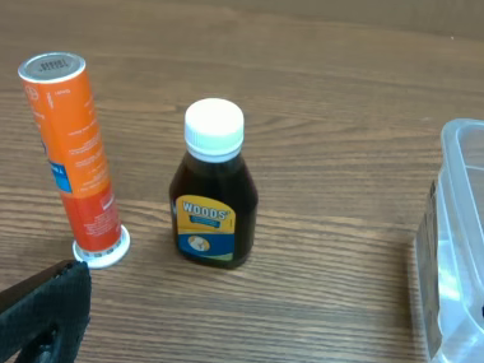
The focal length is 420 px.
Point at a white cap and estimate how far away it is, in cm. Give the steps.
Position in the image: (213, 133)
Opposite edges: (214, 98), (214, 162)
Size in pixels = 162 - 98 = 64 px
True size ~ 3.3 cm
Distance from the camera = focal length * true size / size in pixels = 420 * 3.3 / 64 = 21.7 cm
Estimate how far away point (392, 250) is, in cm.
29.5
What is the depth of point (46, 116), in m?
0.183
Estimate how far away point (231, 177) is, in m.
0.220
